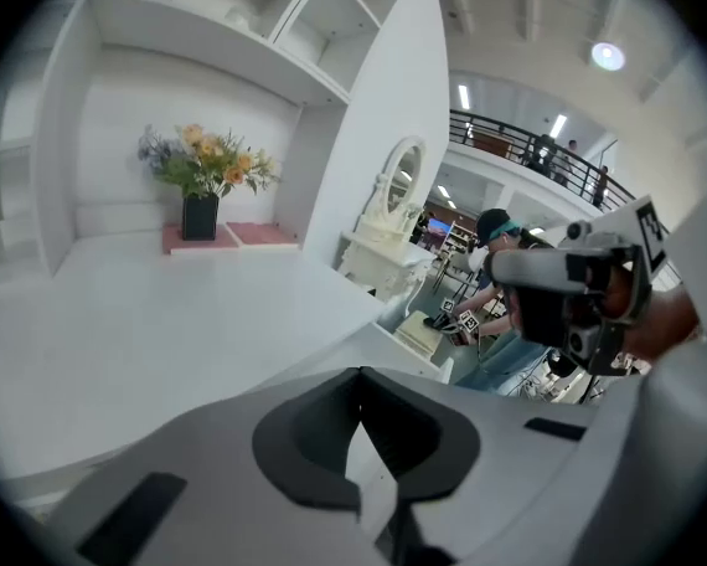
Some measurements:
For point (402,310) and point (357,113), whose distance to the camera is larger? Answer: Point (402,310)
how far is it point (325,246) to point (347,169) Answer: 0.46 m
Checking: how far is point (496,145) from my camera right now? Answer: 2.91 m
need distance point (357,113) to point (277,338) Answer: 1.05 m
Distance between point (402,310) and point (386,219) please Answer: 1.05 m
camera to point (325,246) distance pls Answer: 1.13 m
